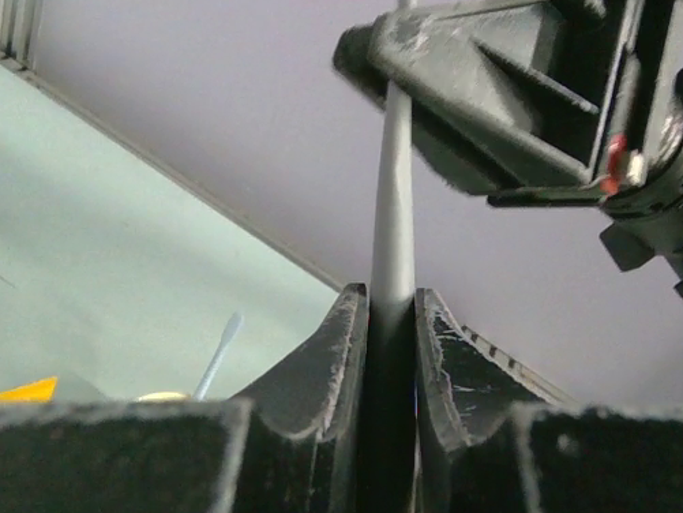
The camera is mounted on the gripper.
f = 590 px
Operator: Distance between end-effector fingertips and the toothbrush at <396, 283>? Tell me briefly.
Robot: approx 1.6 cm
